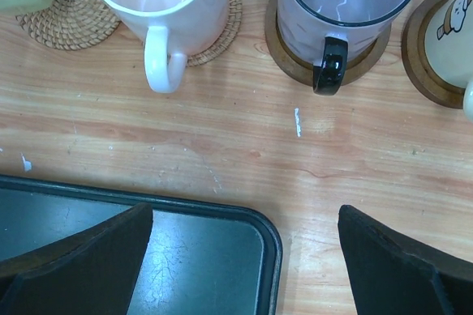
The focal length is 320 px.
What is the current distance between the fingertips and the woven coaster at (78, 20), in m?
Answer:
About 0.258 m from the woven coaster at (78, 20).
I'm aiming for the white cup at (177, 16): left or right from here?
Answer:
My answer: left.
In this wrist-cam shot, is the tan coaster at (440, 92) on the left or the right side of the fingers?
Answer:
Right, as far as I can tell.
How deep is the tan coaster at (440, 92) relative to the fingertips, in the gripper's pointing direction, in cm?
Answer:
The tan coaster at (440, 92) is 14.6 cm ahead.
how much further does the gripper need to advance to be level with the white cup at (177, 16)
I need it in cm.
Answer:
Around 12.0 cm to go.
